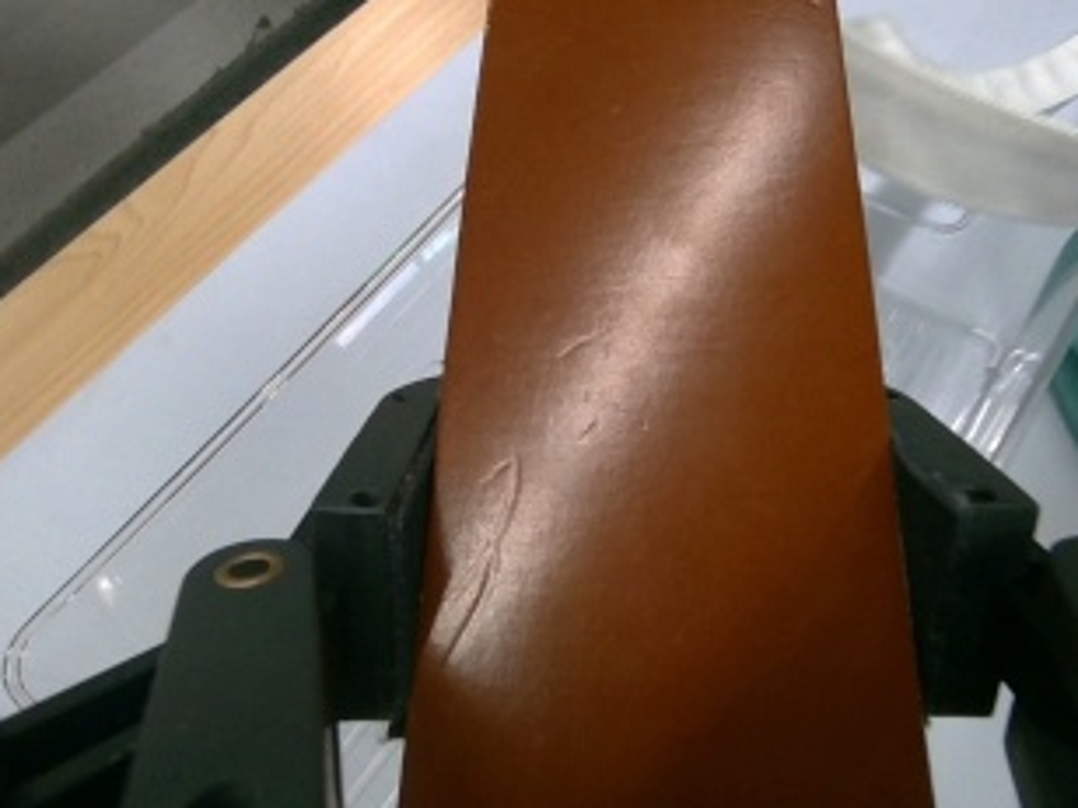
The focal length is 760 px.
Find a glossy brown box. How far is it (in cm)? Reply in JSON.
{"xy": [677, 428], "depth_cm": 8.2}
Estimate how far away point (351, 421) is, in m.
0.272
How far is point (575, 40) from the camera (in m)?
0.103
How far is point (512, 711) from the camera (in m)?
0.073
